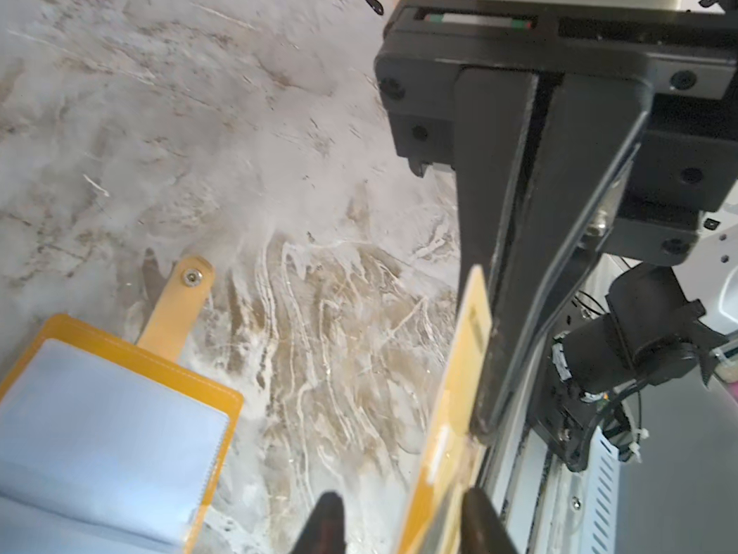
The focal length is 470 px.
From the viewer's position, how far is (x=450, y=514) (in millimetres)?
91

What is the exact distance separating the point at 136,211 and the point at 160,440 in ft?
0.441

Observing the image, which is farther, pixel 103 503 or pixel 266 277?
pixel 266 277

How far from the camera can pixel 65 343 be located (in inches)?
9.62

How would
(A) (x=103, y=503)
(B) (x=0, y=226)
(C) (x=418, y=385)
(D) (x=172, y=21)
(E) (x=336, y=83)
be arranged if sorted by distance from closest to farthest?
1. (A) (x=103, y=503)
2. (B) (x=0, y=226)
3. (C) (x=418, y=385)
4. (D) (x=172, y=21)
5. (E) (x=336, y=83)

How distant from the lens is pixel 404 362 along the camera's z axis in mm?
371

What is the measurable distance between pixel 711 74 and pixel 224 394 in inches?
10.12

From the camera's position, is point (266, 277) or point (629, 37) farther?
point (266, 277)

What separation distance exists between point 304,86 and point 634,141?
0.411 meters

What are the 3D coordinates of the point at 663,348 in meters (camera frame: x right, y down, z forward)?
(0.251, 0.056, 0.390)

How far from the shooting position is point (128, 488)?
23.0 centimetres

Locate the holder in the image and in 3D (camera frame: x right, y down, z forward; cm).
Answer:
[41, 502], at (-13.3, 8.6, 21.1)

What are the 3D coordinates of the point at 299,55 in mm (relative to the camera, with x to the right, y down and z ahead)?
(-71, -215, 489)

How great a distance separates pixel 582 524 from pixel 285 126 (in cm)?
40.8

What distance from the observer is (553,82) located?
0.114 metres

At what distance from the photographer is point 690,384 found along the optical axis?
0.657 m

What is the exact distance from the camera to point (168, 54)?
1.257 ft

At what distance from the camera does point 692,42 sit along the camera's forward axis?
11.1cm
